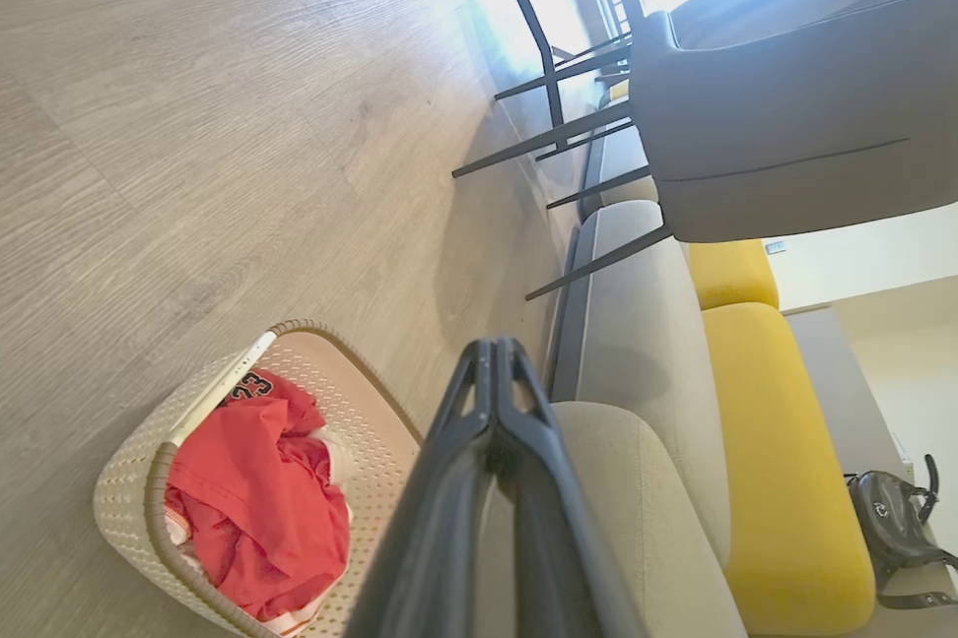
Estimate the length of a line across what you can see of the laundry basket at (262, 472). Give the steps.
Real size ≈ 23.4 cm
Edge pixels: (194, 609), (333, 333)
Size in pixels = √((333 − 194)² + (609 − 333)²) = 309 px
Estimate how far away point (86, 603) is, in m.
0.355
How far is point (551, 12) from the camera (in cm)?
225.9
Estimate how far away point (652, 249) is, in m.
1.464
